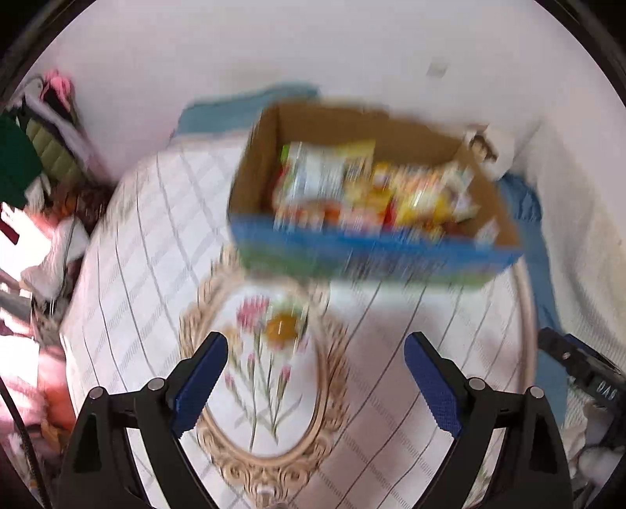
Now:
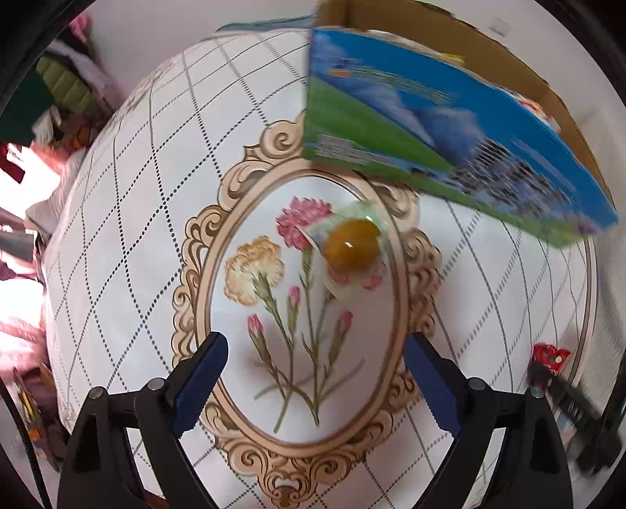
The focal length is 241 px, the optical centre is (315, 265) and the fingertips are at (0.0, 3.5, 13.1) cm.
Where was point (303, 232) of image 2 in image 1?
[253, 319]
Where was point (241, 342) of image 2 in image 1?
[222, 390]
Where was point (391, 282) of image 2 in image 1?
[313, 347]
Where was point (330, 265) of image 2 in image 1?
[272, 338]
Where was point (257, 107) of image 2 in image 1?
[216, 231]
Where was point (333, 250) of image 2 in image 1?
[272, 328]
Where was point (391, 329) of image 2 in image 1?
[317, 379]
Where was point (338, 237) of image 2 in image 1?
[275, 319]
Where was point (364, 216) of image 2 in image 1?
[292, 303]
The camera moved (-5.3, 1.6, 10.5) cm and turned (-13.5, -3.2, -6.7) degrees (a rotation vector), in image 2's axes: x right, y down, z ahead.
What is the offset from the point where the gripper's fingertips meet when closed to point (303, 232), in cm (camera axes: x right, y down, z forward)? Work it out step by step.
Same point in image 1: (253, 319)
Lens distortion: too large to triangulate
Depth by eye ≈ 18.0 cm
Right of the camera = (x − centre x) × depth / focal length = (303 − 315) × 18.0 / 241 = -0.9 cm
Down from the camera = (y − centre y) × depth / focal length = (232 − 265) × 18.0 / 241 = -2.5 cm
From the fingertips = (right, down, depth) − fingertips = (-0.9, -2.5, 18.0) − (0.0, 3.5, 13.1) = (-0.9, -6.0, 4.9) cm
Between the fingers? no
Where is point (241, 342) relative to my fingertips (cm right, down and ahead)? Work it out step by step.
Same point in image 1: (222, 390)
Lens distortion: too large to triangulate
Depth by eye ≈ 16.6 cm
Right of the camera ≈ -5.5 cm
Down from the camera ≈ 5.7 cm
From the fingertips = (right, down, depth) − fingertips = (-5.5, 5.7, 16.6) − (0.0, 3.5, 13.1) = (-5.5, 2.2, 3.5) cm
Between the fingers? no
